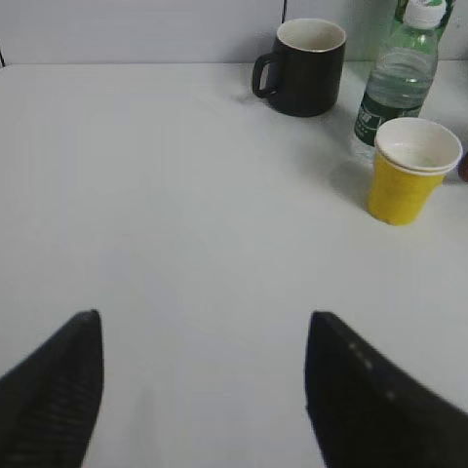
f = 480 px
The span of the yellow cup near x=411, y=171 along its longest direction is 9.7 centimetres.
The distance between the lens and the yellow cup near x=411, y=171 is 41.0 centimetres.
